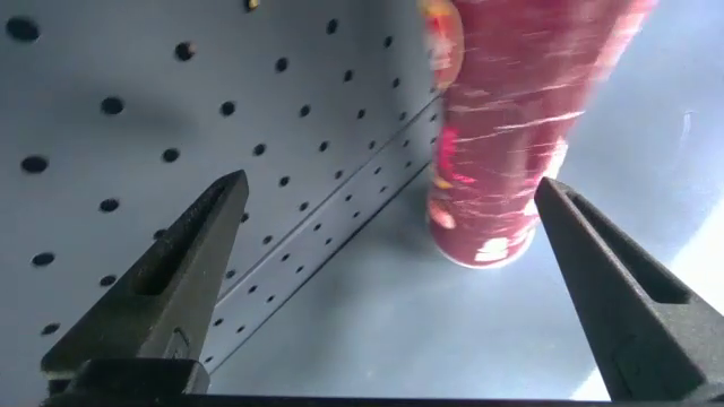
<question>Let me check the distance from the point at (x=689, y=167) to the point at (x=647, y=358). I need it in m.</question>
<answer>0.233 m.</answer>
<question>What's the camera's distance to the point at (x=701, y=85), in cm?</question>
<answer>26.9 cm.</answer>
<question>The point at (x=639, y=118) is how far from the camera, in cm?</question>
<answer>26.5 cm.</answer>
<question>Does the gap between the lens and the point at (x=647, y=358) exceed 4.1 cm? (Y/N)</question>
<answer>Y.</answer>
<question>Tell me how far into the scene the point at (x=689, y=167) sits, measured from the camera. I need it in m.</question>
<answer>0.242 m.</answer>
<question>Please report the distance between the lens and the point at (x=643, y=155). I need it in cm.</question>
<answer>25.1 cm.</answer>
